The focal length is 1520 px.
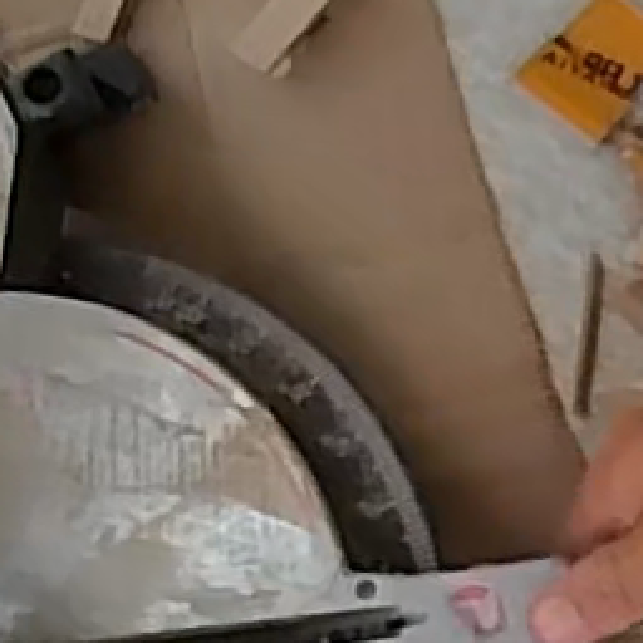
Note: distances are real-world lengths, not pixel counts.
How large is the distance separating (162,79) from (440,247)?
0.142 meters

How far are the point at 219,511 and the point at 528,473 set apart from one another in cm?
13.7

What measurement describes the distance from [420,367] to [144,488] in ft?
0.439

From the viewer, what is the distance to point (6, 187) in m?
0.565

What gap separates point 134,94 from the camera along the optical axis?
0.638 meters

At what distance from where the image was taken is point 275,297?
24.40 inches

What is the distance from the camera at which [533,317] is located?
61.3cm

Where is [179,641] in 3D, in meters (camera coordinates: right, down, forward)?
(-0.045, 0.103, 0.511)

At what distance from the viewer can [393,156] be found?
0.634 m

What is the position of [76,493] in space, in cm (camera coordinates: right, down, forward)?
(-8.2, 5.7, 52.7)

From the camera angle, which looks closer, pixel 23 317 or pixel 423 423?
pixel 23 317

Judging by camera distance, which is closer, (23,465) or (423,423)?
(23,465)

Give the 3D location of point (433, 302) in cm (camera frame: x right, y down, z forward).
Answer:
(4.5, -0.8, 61.5)

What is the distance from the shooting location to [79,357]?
53.9 centimetres

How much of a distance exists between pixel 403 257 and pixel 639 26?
0.145m

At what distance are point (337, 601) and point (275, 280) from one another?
0.158 meters

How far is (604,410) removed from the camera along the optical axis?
1.953 feet

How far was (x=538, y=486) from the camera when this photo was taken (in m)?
0.592

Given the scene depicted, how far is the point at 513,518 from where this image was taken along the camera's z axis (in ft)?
1.936
